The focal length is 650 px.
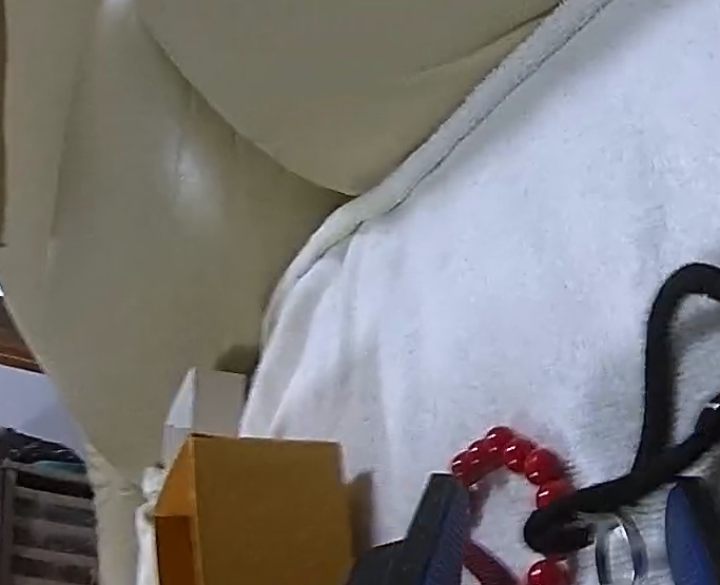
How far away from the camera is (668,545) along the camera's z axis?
0.319 ft

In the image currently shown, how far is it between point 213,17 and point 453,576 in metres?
0.288

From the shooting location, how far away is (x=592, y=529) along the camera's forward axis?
0.407 feet

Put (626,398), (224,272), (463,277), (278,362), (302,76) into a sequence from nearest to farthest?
(626,398) → (463,277) → (302,76) → (278,362) → (224,272)

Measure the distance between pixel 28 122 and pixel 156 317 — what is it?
0.950ft

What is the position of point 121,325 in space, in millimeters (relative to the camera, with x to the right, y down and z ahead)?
(-217, 26, 558)

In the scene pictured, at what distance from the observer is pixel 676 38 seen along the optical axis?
14.5 cm

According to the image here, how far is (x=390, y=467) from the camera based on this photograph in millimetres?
231

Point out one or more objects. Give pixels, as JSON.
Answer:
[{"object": "black hair tie", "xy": [706, 361]}, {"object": "red bead bracelet", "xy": [517, 461]}, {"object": "clear ring", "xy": [622, 561]}]

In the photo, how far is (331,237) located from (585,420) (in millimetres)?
221

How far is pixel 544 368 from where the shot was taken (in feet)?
0.529

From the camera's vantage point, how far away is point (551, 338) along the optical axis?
6.38 inches

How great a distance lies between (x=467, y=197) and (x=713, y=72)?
11.0cm

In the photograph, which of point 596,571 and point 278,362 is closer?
point 596,571

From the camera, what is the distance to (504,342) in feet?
0.599

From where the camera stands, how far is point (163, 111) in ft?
1.307

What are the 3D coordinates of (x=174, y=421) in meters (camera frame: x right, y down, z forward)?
(-0.166, 0.107, 0.546)

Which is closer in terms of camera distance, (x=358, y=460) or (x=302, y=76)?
(x=358, y=460)
